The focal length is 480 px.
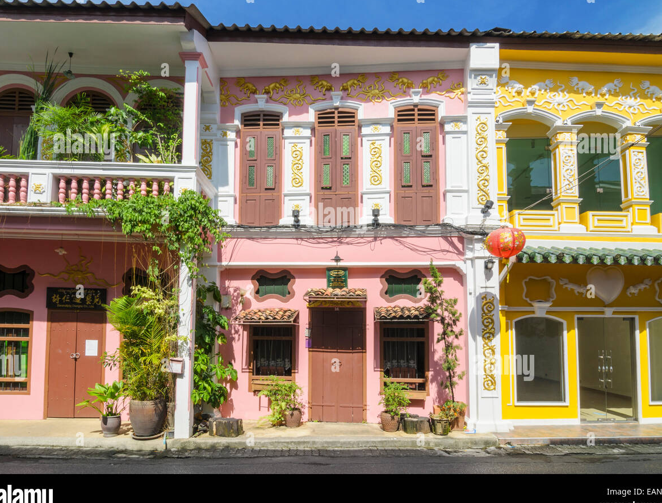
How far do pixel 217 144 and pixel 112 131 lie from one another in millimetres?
2294

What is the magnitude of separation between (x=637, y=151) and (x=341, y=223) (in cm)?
706

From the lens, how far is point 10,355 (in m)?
10.7

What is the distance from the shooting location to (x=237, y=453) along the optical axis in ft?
28.8

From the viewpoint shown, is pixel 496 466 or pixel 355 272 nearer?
pixel 496 466

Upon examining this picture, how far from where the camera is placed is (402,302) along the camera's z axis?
35.0 feet

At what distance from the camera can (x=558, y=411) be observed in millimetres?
10524

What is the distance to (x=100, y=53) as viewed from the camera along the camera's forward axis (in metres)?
10.8

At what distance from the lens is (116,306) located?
9233 mm

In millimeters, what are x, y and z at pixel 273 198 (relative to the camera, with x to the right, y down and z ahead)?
(-1313, -1211, 11107)

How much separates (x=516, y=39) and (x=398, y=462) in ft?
29.8

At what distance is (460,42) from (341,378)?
25.8 ft

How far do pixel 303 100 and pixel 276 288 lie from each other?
14.5 feet

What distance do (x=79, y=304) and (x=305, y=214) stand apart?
5377 millimetres

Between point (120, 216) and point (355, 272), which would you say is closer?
point (120, 216)

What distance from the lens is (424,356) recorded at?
10553 millimetres

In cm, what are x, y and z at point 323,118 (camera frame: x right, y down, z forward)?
(-16, -310, 1122)

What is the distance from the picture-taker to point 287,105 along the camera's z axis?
1130 cm

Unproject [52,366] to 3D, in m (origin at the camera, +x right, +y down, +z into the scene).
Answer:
(-6.07, 2.50, 10.62)

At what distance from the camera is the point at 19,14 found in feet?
31.5

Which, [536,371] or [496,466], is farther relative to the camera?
[536,371]
